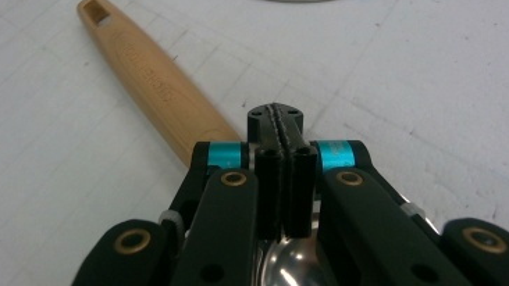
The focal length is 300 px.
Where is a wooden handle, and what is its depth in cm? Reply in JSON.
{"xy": [180, 111], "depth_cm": 12.3}
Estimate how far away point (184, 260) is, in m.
0.048
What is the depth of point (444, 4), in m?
0.146
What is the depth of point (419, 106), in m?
0.124
